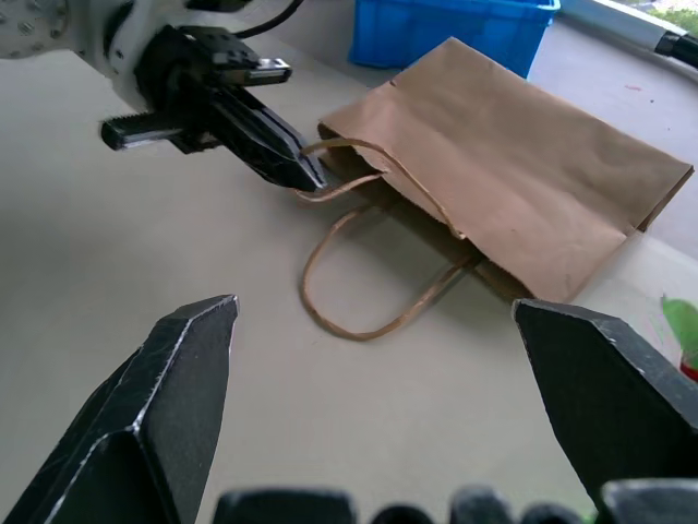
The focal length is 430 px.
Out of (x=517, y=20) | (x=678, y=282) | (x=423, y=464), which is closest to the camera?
(x=423, y=464)

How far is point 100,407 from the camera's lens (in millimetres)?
60

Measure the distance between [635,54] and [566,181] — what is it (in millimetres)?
333

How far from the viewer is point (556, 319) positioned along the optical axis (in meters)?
0.09

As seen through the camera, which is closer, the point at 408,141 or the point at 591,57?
the point at 408,141

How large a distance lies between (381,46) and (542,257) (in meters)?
0.27

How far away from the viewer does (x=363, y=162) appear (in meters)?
0.32

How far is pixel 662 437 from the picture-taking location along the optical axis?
0.06 m

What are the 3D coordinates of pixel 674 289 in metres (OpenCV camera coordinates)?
(0.204, 0.018, 0.262)

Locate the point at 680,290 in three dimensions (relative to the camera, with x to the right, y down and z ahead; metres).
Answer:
(0.207, 0.018, 0.261)

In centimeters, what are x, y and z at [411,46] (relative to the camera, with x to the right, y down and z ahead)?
(6.7, -21.1, 41.9)

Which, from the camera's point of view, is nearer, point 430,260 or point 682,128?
point 430,260

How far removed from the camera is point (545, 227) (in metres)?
0.28

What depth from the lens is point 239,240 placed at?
0.880 ft

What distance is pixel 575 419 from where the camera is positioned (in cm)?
7.9

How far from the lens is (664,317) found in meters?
0.25

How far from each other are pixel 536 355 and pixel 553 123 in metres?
0.29

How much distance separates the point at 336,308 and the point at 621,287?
0.570 ft

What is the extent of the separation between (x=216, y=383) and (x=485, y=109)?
0.32 meters

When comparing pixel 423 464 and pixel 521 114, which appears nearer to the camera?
pixel 423 464

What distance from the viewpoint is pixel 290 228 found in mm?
279

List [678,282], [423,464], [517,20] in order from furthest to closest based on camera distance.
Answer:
[517,20] → [678,282] → [423,464]

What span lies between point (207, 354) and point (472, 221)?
228mm
